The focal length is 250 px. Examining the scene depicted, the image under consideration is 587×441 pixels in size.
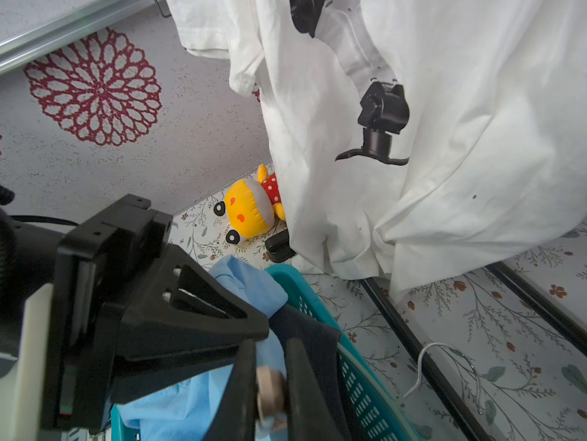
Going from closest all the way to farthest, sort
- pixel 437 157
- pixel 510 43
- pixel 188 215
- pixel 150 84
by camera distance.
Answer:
pixel 510 43 → pixel 437 157 → pixel 150 84 → pixel 188 215

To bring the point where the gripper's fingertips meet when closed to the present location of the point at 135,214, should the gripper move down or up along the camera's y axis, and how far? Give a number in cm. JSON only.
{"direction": "up", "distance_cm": 5.2}

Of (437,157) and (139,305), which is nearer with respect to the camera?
(139,305)

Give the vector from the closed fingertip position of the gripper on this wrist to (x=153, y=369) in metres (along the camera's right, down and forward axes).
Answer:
(-0.058, 0.016, 0.016)

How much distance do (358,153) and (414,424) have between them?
12.24 inches

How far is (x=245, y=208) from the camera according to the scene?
452 mm

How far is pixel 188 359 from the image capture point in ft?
0.395

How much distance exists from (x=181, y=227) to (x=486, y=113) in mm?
558

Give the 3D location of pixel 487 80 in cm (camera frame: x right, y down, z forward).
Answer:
(16.5, -11.2, 22.5)

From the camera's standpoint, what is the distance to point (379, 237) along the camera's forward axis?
369 mm

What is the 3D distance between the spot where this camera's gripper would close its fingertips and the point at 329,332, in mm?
180

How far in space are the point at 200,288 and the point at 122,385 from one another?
5.7cm

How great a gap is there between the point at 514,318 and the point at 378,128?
0.290 meters

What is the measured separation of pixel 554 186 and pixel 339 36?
0.724 feet

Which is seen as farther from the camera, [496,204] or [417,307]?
[417,307]

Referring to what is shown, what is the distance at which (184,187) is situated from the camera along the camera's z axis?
2.068 ft

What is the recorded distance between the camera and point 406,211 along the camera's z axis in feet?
1.094

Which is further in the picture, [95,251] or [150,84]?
[150,84]

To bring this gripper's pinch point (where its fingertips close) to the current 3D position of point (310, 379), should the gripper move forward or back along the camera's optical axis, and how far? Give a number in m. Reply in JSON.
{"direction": "back", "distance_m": 0.027}

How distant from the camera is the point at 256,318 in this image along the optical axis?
0.151 m

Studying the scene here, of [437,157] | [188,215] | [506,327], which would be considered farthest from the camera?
[188,215]

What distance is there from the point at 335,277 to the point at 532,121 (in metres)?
0.293

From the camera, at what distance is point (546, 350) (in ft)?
1.059

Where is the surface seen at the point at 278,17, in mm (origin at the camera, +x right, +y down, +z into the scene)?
(-14, -163, 208)

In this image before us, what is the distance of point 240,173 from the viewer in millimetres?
693

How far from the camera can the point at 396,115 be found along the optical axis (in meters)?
0.273

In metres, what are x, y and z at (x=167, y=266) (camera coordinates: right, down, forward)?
(-0.071, 0.024, 0.132)
